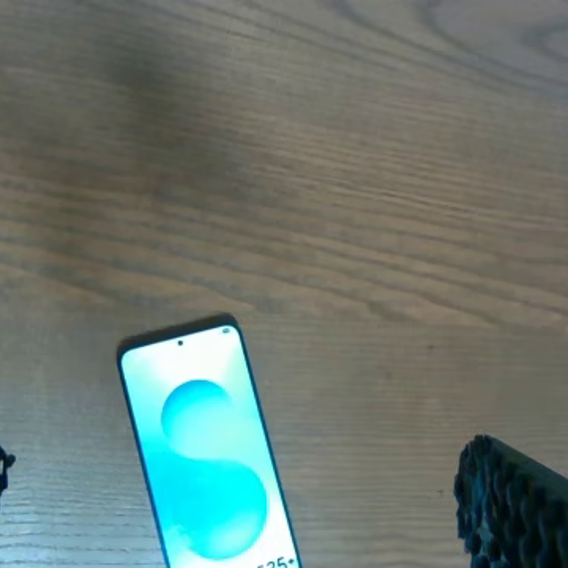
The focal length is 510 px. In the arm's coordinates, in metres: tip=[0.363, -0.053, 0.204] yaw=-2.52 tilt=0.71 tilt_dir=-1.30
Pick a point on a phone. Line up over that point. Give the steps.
Phone: pixel (223, 526)
Spot straight below the gripper: (125, 413)
Error right in the picture ≈ 0.057 m
Error up in the picture ≈ -0.063 m
Picture right, in the arm's axes = (cos(yaw), sin(yaw)) = (cos(-2.52), sin(-2.52)) = (-0.813, -0.582)
Picture up, in the arm's axes = (-sin(yaw), cos(yaw)) = (0.582, -0.813)
Move = error right · picture right + error up · picture up = 0.057 · (-0.813, -0.582) + (-0.063) · (0.582, -0.813) = (-0.083, 0.018) m
Target = tip + move = (0.363, -0.053) + (-0.083, 0.018) = (0.280, -0.035) m
Length of the move = √((-0.083)² + 0.018²) = 0.085 m
Lined up to begin with (within 0.02 m)? 0.085 ≥ 0.02, so no
